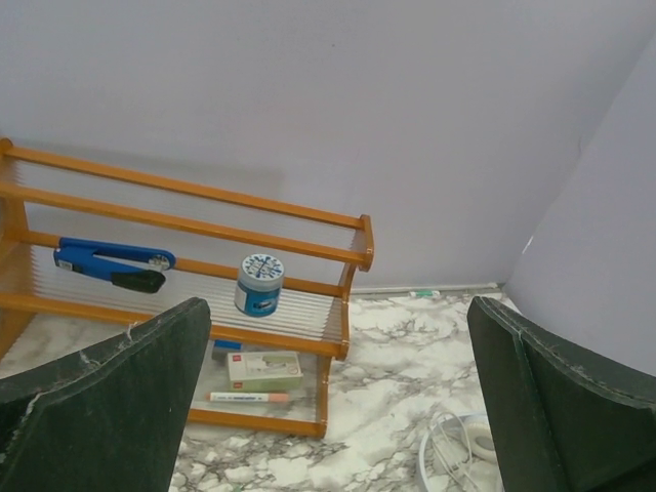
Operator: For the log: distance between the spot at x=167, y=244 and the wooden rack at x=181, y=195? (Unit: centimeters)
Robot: 10.1
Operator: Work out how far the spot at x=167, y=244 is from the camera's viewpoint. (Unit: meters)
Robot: 0.715
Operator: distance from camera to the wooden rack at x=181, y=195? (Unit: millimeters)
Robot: 656
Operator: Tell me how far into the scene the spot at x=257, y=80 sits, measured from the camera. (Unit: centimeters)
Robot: 66.1
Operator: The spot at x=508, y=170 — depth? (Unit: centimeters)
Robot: 91.8
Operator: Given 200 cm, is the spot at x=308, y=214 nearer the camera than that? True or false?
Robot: true
